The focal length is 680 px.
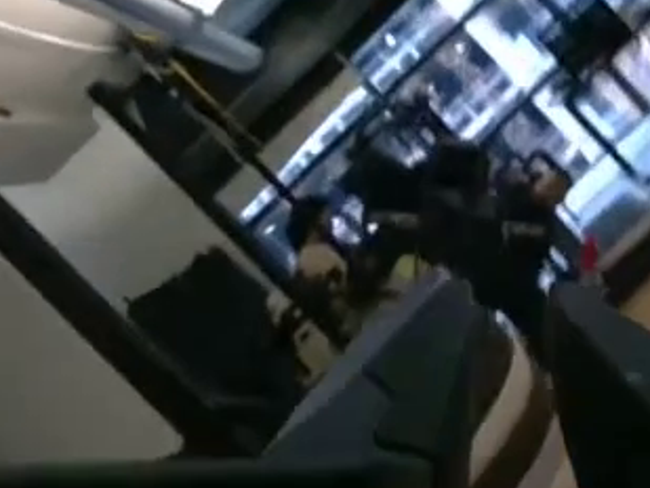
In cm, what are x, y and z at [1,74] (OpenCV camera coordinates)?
(-169.8, -91.7, 398.1)

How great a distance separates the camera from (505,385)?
12.75 inches

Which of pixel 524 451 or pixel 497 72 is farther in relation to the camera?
pixel 497 72

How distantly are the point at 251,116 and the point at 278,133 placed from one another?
212 mm

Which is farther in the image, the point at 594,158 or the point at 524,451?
the point at 594,158

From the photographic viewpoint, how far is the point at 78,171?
15.528ft

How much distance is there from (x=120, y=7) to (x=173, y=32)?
55.5 cm

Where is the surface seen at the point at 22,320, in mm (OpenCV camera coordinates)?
(-1622, 408, 4175)

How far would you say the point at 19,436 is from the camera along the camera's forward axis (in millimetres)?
4195

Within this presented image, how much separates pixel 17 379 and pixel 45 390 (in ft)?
0.534

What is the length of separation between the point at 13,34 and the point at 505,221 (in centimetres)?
380.9

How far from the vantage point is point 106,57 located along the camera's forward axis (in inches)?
185.31

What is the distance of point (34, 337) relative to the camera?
13.666 ft

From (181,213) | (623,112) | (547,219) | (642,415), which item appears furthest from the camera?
(181,213)

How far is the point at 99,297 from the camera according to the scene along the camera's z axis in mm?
847

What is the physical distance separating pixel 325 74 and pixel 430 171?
4.021 metres

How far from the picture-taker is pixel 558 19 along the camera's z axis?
4.142 meters

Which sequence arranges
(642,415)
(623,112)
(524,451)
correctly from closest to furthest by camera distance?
(642,415) → (524,451) → (623,112)

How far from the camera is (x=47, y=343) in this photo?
4156mm

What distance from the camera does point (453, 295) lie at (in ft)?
0.314

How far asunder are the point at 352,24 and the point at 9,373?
112.79 inches

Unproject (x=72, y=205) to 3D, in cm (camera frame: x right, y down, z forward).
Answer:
(-157.1, -26.2, 474.3)

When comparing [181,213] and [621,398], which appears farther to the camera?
[181,213]
